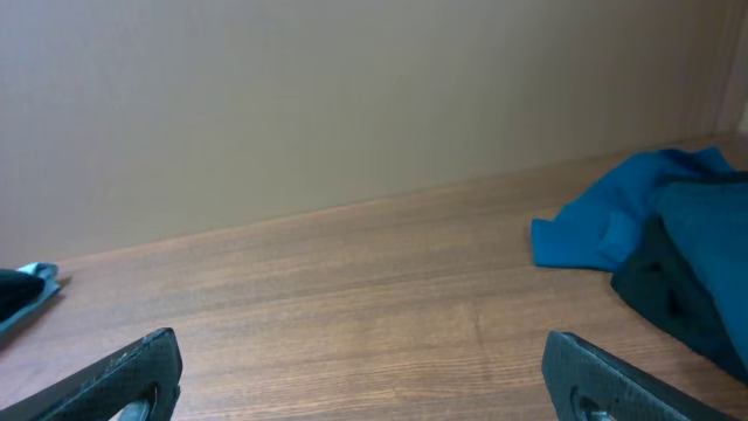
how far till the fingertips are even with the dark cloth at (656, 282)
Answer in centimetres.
About 19.1 cm along the axis.
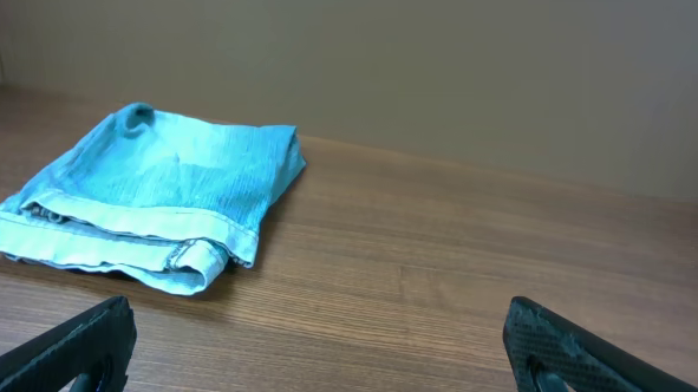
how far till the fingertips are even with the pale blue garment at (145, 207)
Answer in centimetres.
About 21.8 cm along the axis.
